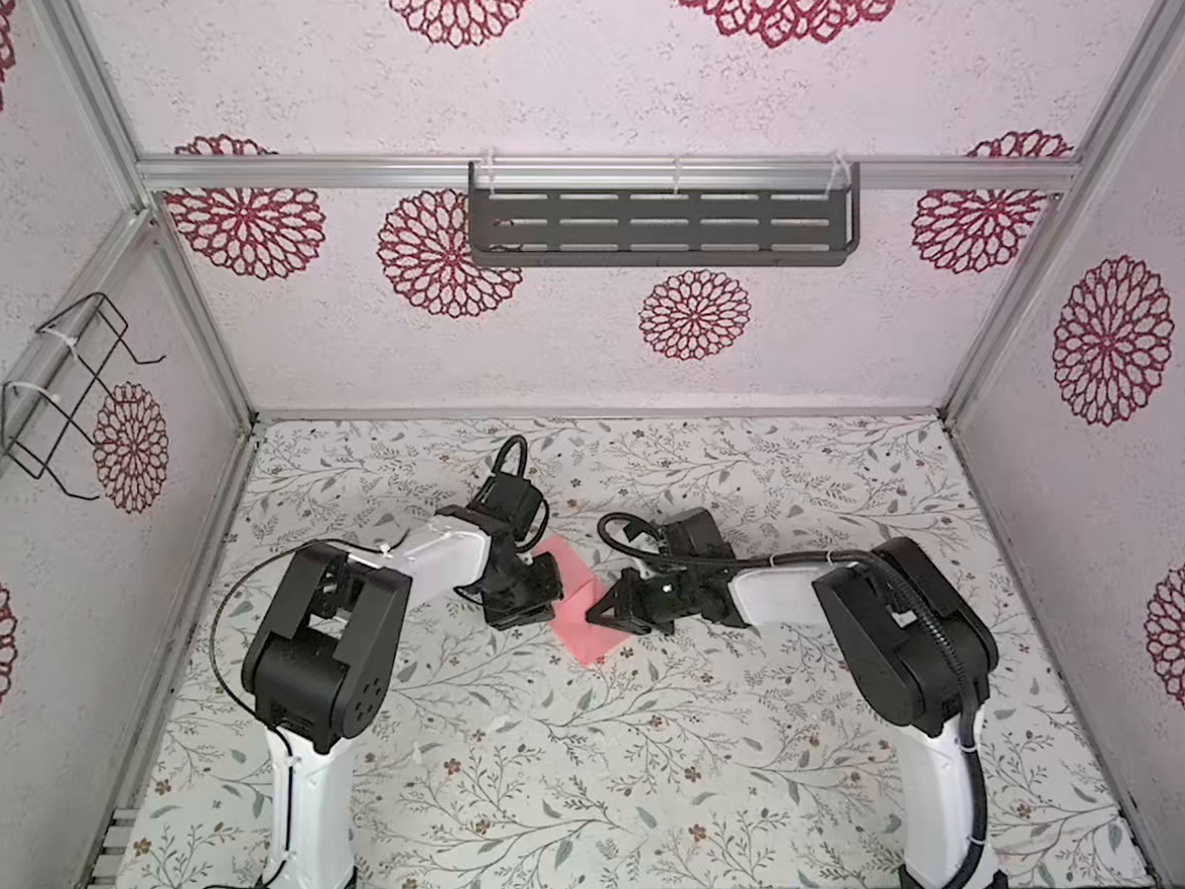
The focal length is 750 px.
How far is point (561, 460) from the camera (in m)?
1.19
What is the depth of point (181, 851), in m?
0.82
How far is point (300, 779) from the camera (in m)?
0.58
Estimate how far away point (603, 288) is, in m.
1.11
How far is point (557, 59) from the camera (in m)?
0.86
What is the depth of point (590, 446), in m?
1.20
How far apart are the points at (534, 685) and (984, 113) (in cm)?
89.4
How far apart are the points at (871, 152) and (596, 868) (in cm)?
91.6
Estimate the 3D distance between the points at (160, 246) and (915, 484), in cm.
113.8
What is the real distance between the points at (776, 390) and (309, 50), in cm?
83.4
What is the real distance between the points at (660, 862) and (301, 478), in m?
0.75
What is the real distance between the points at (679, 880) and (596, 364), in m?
0.75
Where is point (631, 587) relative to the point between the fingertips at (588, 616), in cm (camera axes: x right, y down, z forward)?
4.9, -5.0, -8.3
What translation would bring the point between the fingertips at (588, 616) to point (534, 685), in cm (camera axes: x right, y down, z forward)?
-7.0, 7.7, -6.0
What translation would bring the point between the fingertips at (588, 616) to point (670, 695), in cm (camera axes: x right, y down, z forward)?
9.9, 8.7, -6.8
